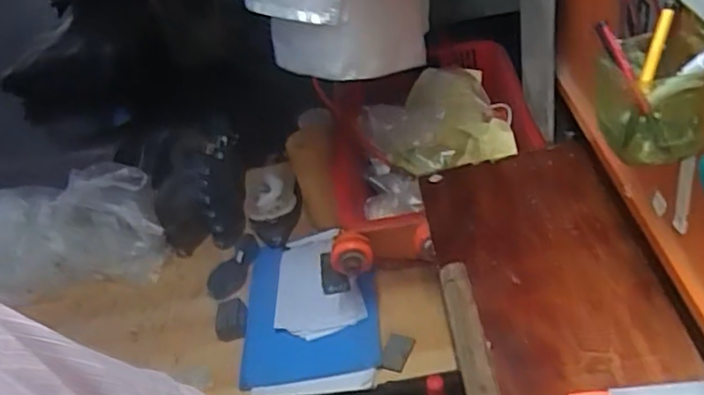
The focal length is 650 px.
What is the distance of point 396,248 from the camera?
3.146ft

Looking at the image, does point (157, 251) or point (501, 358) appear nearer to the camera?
point (501, 358)

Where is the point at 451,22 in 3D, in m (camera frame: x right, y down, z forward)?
(0.237, -0.419, 1.546)

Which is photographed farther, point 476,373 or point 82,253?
point 82,253

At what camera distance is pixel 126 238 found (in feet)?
4.138

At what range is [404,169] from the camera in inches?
49.15

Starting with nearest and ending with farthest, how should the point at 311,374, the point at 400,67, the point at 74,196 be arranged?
1. the point at 400,67
2. the point at 311,374
3. the point at 74,196

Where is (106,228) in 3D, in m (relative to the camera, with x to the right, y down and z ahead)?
(-0.487, 0.062, 1.282)

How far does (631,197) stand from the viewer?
28.97 inches

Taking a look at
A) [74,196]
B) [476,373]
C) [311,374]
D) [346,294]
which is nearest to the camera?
[476,373]

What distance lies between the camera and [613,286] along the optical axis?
75.7 cm

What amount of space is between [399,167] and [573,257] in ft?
1.626

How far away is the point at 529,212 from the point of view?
2.887 feet

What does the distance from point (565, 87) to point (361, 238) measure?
362 mm

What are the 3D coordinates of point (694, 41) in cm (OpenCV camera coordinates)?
(29.1, -13.2, 54.9)

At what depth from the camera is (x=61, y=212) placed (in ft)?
4.268

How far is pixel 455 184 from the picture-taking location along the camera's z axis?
96.7 cm

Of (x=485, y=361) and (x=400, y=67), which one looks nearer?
(x=485, y=361)

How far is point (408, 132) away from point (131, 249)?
58.2 cm

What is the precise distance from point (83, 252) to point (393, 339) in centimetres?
66.1

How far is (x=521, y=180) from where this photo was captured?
0.936 m

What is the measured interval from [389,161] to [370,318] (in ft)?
1.098

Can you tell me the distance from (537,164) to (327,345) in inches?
16.88
